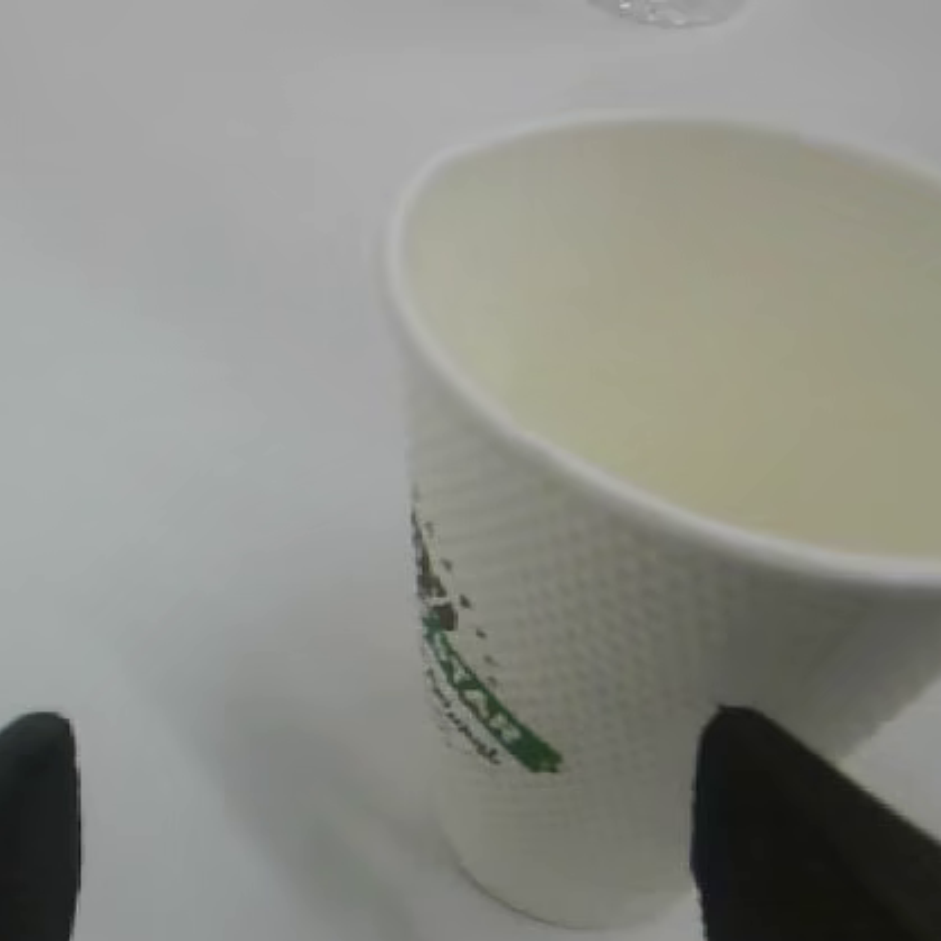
Which way should you move, and how far in each direction, so you point directly at the white paper cup at 708,542?
a: left by 3.0 centimetres, up by 3.1 centimetres
b: right by 3.0 centimetres, down by 3.1 centimetres
c: right by 3.0 centimetres, up by 3.1 centimetres
d: left by 3.0 centimetres, down by 3.1 centimetres
Answer: c
What depth would a depth sensor at the camera report for the white paper cup at 708,542?
a: 22.2 centimetres
b: 10.6 centimetres
Answer: b
